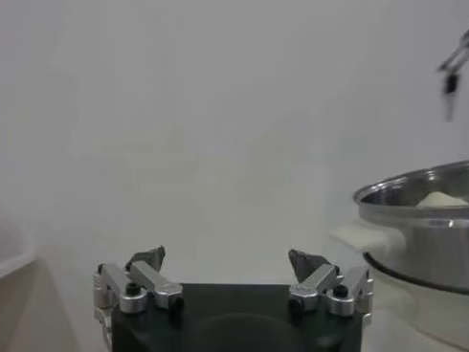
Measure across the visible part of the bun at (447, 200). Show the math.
True size ≈ 5.7 cm
Edges: (423, 199), (465, 201)
Size in pixels = sqrt((465 - 423)^2 + (201 - 199)^2) = 42 px
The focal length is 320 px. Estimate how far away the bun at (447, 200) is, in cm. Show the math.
Depth = focal length * true size / size in pixels = 320 * 5.7 / 42 = 43.4 cm
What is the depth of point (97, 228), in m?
0.704
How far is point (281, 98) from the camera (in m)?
0.683
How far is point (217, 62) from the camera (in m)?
0.674
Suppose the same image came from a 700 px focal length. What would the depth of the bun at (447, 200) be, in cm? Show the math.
Depth = focal length * true size / size in pixels = 700 * 5.7 / 42 = 95.0 cm
